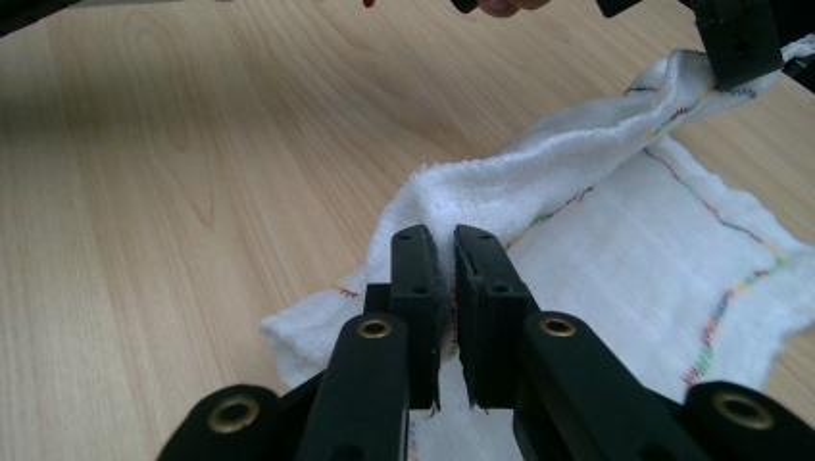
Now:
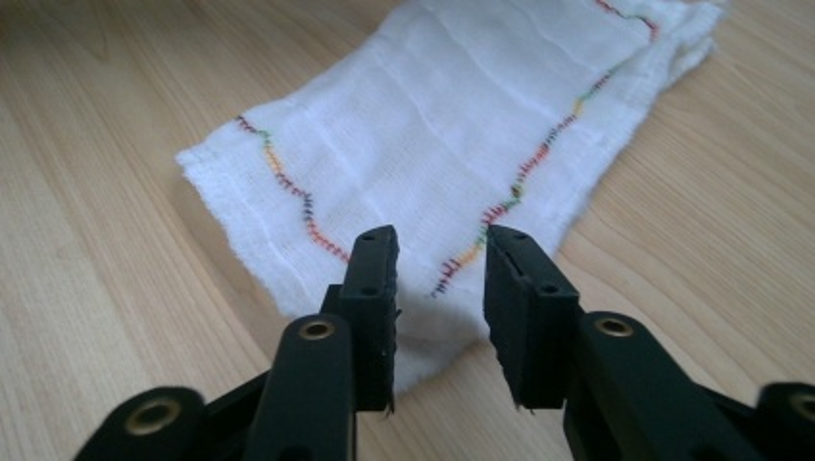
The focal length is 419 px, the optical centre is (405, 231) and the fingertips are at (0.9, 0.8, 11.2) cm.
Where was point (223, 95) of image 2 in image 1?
[320, 272]
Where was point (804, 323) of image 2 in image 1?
out of view
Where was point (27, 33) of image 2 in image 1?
[138, 183]
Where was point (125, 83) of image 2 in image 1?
[227, 258]
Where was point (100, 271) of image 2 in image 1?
out of view
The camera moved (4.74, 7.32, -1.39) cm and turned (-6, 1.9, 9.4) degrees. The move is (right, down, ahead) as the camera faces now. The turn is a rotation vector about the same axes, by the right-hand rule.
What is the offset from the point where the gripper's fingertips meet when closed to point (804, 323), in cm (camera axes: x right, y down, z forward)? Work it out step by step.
Match in image 1: out of view, so can't triangulate
Depth ≈ 16.6 cm
Right of the camera = (x - centre x) * depth / focal length = (804 - 405) * 16.6 / 419 = 15.8 cm
Down from the camera = (y - centre y) * depth / focal length = (323 - 231) * 16.6 / 419 = 3.6 cm
Offset = (right, down, depth) - fingertips = (15.8, 3.6, 16.6) - (0.9, 0.8, 11.2) = (14.9, 2.8, 5.4) cm
Between the fingers? no
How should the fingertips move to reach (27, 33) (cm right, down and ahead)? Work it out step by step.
Match in image 1: (138, 183)
Lens distortion: small
Without the rotation = (138, 183) rotated by (6, -1.9, -9.4) degrees = (107, 184)
Disparity in y = 184 - 33 = 151 px
Pixels from centre = 184 - 231 = -47 px
Depth = (focal length * move down - pixels from centre * move ahead) / disparity = (419 * 7.32 - (-47) * (-1.39)) / 151 = (3067.08 - 65.33) / 151 = 3001.75 / 151 = 19.9 cm
Right of the camera ≈ -18.1 cm
Down from the camera ≈ -9.5 cm
Offset = (right, down, depth) - fingertips = (-18.1, -9.5, 19.9) - (0.9, 0.8, 11.2) = (-19.0, -10.3, 8.7) cm
Between the fingers? no
